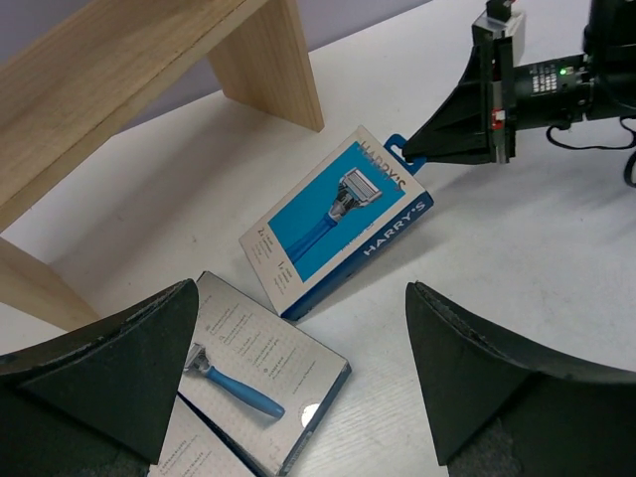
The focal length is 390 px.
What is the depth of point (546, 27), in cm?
58.4
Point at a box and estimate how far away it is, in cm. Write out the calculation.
Position in the image: (361, 198)
Opposite edges: (264, 286), (402, 160)
Apparent span = √((402 − 264)² + (286 − 160)²) = 187 px
Physical span ≈ 19.3 cm
Depth = focal length × physical span / apparent span = 390 × 19.3 / 187 = 40.3 cm
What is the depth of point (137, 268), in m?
0.50
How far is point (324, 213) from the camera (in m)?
0.40
